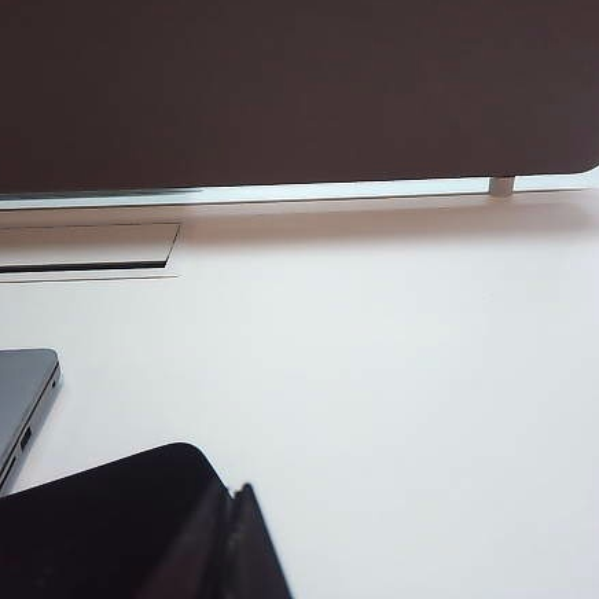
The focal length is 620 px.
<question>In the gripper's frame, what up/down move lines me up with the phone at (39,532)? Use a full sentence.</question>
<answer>For the arm to point straight at the phone at (39,532), its up/down shift in the gripper's frame is 0.144 meters down.</answer>
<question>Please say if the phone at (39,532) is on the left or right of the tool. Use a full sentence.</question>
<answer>Measured against the claw, the phone at (39,532) lies left.</answer>
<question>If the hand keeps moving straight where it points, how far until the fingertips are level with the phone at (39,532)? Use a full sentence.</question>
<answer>Counting only the direction the gripper points, the phone at (39,532) is ahead of the jaw tips by 0.098 meters.</answer>
